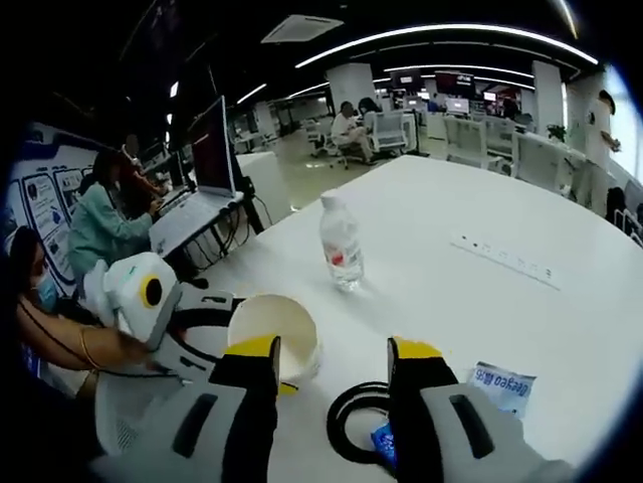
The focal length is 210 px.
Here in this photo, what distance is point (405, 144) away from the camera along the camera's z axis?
2714 millimetres

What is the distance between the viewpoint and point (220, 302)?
7.16 inches

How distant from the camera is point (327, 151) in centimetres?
412.9

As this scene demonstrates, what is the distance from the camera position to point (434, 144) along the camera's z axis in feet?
12.56

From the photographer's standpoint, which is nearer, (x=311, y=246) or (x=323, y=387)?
(x=323, y=387)

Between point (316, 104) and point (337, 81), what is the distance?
0.87 metres

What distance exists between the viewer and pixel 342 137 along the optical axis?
302.2 cm

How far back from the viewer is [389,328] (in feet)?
0.97

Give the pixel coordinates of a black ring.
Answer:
(353, 429)

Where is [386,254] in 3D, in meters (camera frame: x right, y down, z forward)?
(0.115, 0.018, 0.431)

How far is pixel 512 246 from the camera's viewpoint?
355 millimetres

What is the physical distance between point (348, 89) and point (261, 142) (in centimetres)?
272.5

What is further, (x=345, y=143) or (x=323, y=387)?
(x=345, y=143)

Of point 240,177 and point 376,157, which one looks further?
point 376,157

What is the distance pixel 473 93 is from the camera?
1.91 meters

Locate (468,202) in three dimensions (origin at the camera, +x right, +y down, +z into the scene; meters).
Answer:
(0.411, -0.127, 0.527)

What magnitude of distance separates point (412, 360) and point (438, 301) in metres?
0.27

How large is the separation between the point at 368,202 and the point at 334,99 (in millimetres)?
5471
